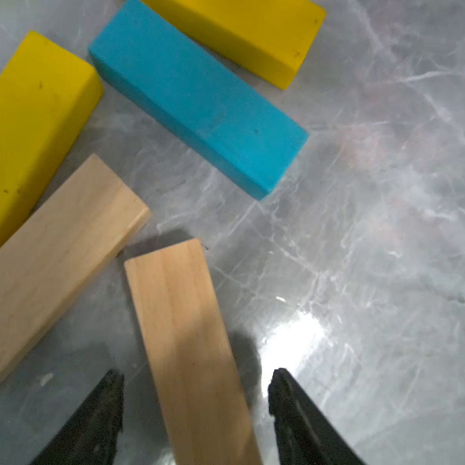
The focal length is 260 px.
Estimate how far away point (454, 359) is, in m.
0.11
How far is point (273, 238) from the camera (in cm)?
11.3
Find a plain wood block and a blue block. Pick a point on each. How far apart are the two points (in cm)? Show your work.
Plain wood block: at (6, 307), depth ≈ 9.4 cm
Blue block: at (148, 60), depth ≈ 10.3 cm
Offset in the image plane ≈ 10.2 cm
Depth offset = 10.3 − 9.4 = 0.9 cm
Total distance = √(offset in the image plane² + depth offset²) = √(10.2² + 0.9²) = 10.2 cm
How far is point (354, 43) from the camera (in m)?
0.13
